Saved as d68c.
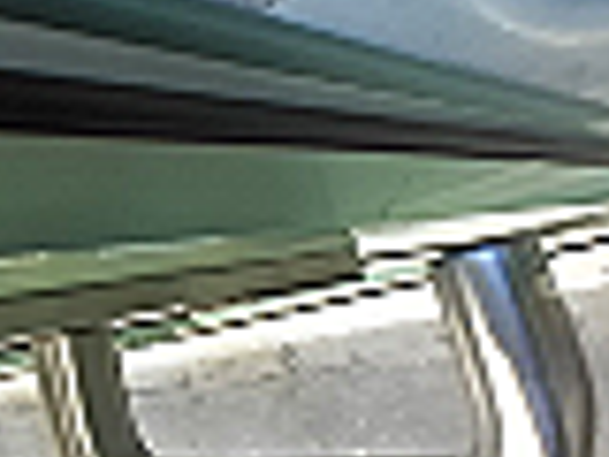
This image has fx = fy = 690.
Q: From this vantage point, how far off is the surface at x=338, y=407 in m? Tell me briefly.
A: 1.44 m or so.
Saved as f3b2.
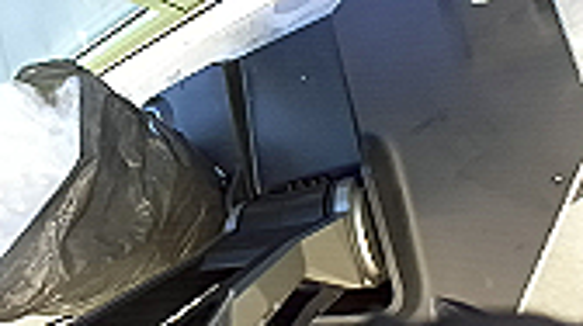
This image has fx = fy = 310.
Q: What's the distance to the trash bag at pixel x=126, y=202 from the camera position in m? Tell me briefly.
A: Maybe 0.32 m.
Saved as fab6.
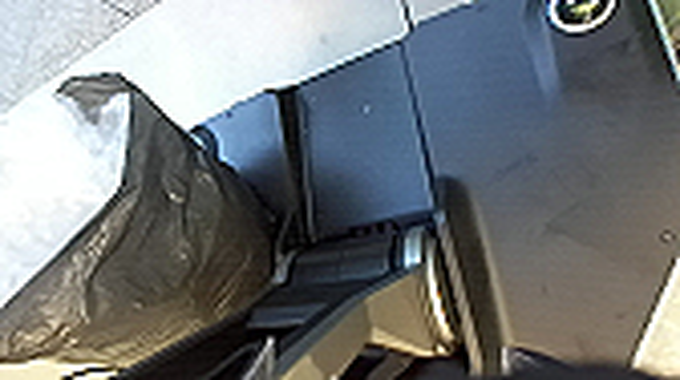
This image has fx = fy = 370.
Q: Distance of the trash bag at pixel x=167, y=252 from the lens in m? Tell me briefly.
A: About 0.32 m.
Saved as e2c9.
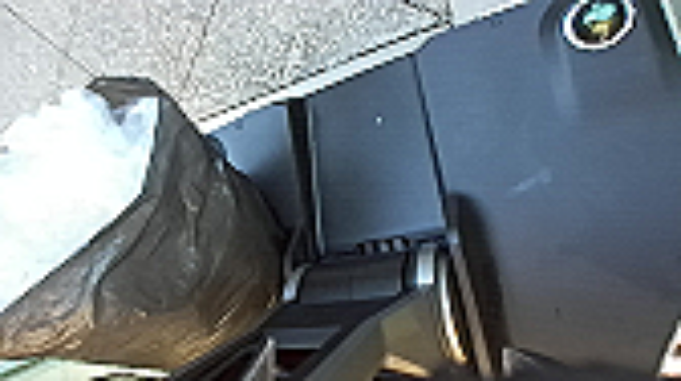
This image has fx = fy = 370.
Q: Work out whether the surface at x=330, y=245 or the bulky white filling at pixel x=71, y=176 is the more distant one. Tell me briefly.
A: I think the surface at x=330, y=245.
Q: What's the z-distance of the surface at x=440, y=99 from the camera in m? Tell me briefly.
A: Maybe 0.42 m.
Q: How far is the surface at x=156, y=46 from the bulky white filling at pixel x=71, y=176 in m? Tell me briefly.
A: About 0.87 m apart.
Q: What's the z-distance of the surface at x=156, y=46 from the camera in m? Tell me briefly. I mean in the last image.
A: 1.04 m or so.
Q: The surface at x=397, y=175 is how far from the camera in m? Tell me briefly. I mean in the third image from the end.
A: About 0.38 m.
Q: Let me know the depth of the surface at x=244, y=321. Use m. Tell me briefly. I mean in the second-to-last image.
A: It's about 0.30 m away.
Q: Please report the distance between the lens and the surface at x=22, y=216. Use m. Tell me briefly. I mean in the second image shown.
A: Roughly 0.28 m.
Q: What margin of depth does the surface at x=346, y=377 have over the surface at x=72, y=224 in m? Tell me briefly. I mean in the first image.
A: The surface at x=346, y=377 sits 1.29 m further back.
